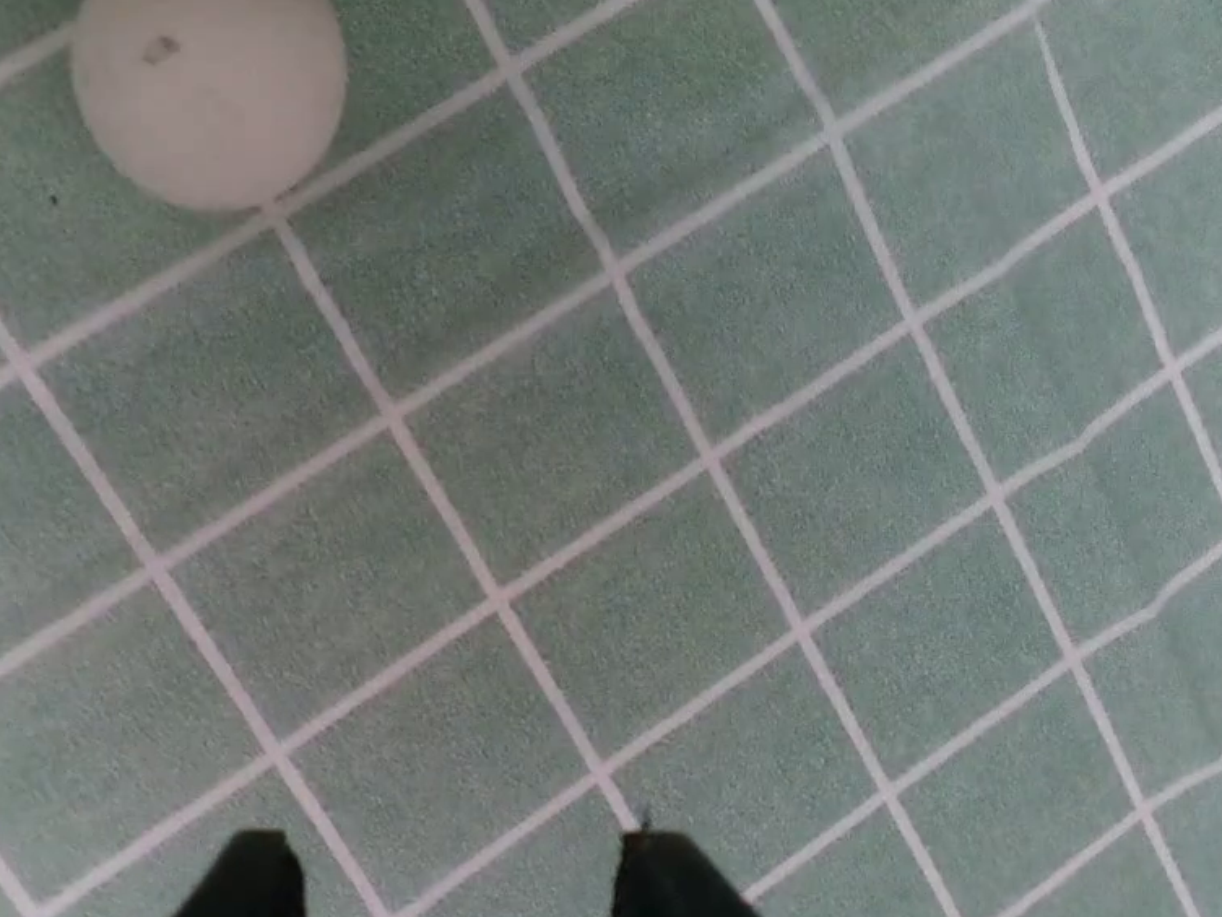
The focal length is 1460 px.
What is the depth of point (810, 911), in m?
0.284
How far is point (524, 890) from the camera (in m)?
0.268
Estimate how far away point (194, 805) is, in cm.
24.9
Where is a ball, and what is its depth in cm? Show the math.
Pixel: (207, 44)
Edge pixels: (77, 90), (345, 90)
Apparent span = 345 − 77 = 268 px
Real span ≈ 3.8 cm
Depth = focal length × real span ÷ apparent span = 1460 × 3.8 ÷ 268 = 20.7 cm
